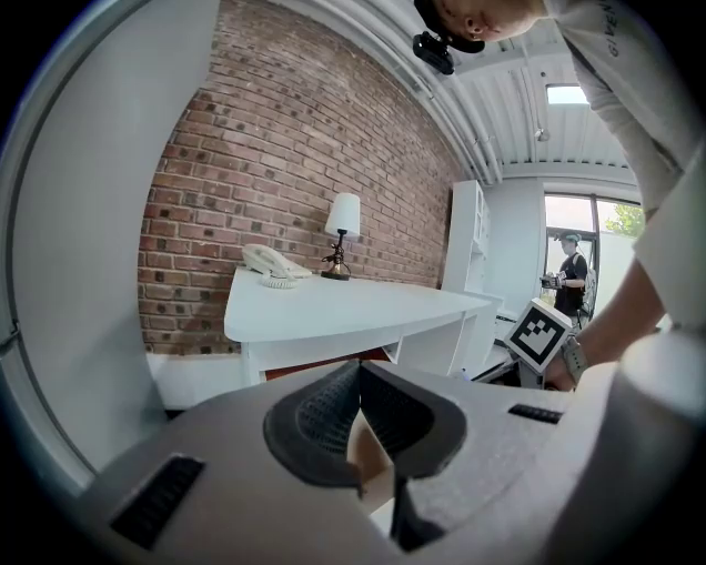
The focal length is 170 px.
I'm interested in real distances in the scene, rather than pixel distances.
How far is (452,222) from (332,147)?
1.363 m

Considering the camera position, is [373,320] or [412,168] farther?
[412,168]

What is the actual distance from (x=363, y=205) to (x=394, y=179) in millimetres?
366

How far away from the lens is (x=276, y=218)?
0.647 meters

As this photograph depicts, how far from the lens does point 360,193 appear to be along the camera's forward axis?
0.879 m

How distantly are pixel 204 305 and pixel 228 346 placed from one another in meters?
0.204

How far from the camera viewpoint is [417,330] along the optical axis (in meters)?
0.438

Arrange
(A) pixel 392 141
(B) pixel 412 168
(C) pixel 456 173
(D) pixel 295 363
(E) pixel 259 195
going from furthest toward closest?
(C) pixel 456 173, (B) pixel 412 168, (A) pixel 392 141, (E) pixel 259 195, (D) pixel 295 363

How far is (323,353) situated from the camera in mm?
249

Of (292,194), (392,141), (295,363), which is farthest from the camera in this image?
(392,141)

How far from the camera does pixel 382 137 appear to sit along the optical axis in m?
0.891

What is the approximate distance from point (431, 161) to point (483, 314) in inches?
57.62

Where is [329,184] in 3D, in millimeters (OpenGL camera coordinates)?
(-119, 486, -758)

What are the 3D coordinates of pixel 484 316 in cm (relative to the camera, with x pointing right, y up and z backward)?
(113.1, -29.9, -120.8)

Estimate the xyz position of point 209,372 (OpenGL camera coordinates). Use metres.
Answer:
(-0.571, -0.358, -0.499)

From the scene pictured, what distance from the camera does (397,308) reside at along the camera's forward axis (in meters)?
0.343

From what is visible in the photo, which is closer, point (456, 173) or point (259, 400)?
point (259, 400)

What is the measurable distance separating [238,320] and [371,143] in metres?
1.161

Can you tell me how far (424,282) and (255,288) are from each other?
1.458 meters

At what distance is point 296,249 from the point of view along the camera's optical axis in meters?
0.730

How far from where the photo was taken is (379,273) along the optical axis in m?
1.081

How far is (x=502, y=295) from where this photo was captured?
1.922 metres

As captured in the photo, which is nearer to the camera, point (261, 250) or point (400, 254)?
point (261, 250)
